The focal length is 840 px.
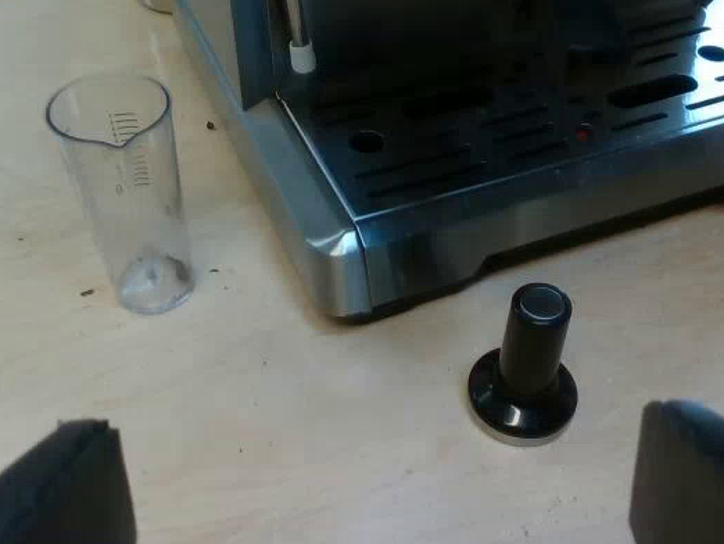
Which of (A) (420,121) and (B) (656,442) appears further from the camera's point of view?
(A) (420,121)

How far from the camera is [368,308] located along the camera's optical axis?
15.96 inches

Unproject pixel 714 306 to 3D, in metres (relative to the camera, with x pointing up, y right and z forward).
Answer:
(-0.018, 0.181, 0.435)

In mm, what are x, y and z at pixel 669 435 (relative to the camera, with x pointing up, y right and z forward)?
(-20, 39, 106)

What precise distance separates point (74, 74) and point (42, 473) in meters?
0.527

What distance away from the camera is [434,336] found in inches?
16.47

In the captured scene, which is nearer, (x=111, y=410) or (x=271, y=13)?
(x=111, y=410)

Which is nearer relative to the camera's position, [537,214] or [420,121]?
[537,214]

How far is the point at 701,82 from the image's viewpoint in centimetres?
47.5

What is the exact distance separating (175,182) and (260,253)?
83 mm

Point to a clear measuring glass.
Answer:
(133, 194)

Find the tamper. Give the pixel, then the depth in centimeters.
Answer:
[524,368], 35.6 centimeters

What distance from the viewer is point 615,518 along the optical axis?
1.152 feet

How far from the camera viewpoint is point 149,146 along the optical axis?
35.1cm

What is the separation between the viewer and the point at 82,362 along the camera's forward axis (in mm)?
405

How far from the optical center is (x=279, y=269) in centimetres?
44.9

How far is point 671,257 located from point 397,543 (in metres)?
0.227

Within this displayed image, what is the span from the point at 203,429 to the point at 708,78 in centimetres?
33.6

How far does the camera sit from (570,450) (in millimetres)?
374
